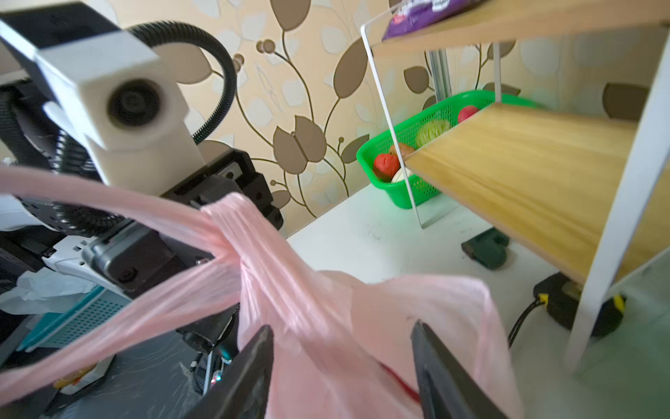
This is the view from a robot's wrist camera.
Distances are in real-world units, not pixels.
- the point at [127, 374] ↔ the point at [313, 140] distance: 690 mm
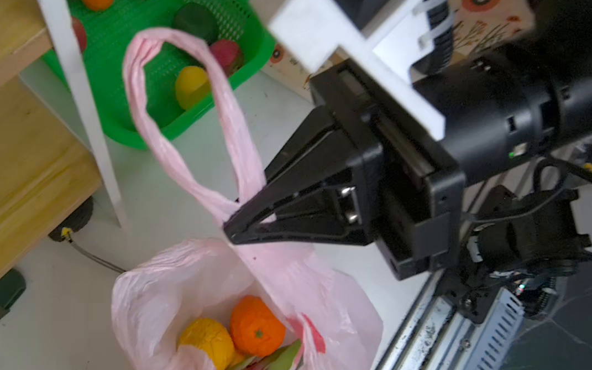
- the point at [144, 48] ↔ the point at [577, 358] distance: 682 mm
